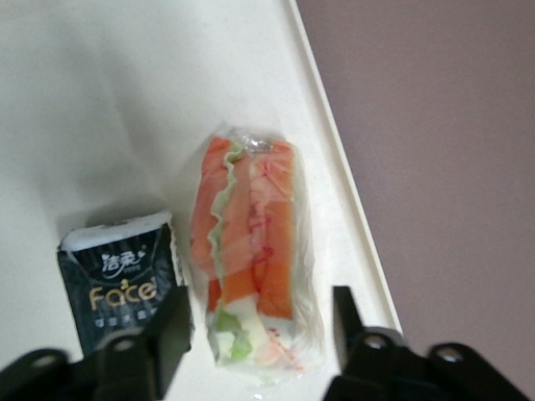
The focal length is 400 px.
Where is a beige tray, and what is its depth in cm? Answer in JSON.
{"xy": [107, 69], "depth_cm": 21.4}
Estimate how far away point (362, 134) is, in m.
0.246
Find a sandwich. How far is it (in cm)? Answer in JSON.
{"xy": [248, 247], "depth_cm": 17.9}
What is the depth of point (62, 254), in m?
0.197
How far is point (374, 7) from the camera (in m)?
0.238
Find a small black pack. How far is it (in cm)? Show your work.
Location: (123, 277)
Endpoints: (68, 295), (175, 273)
Size in the image = sqrt((175 - 68)^2 + (295 - 273)^2) = 109 px
Physical size: about 5.3 cm
Depth = focal length * physical size / size in the image = 400 * 5.3 / 109 = 19.4 cm
